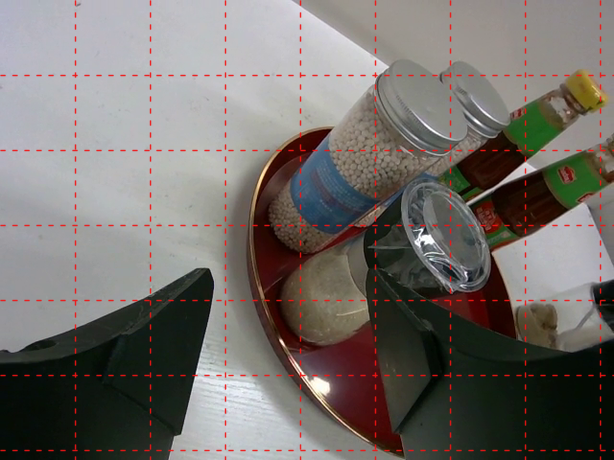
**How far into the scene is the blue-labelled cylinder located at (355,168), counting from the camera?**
around 8.7 in

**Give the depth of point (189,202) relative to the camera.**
around 10.8 in

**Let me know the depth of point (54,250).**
around 8.4 in

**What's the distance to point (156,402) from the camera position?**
around 3.8 in

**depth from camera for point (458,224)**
around 7.6 in

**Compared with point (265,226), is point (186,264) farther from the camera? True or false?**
false

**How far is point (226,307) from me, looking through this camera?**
around 10.0 in

